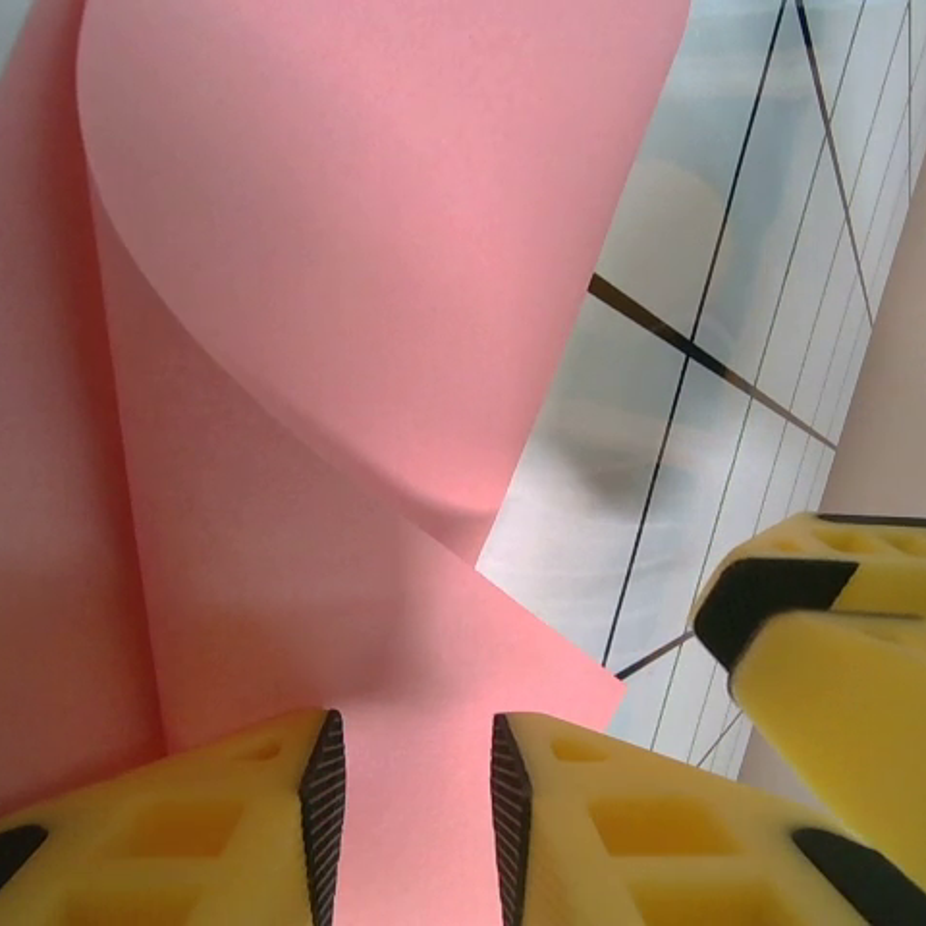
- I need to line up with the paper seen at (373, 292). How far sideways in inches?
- Left by 0.2 inches.
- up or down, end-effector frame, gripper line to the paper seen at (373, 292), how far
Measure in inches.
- Up by 2.0 inches.
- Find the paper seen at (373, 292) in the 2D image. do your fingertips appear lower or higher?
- Lower.
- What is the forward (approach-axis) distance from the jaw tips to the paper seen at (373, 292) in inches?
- Around 0.9 inches.
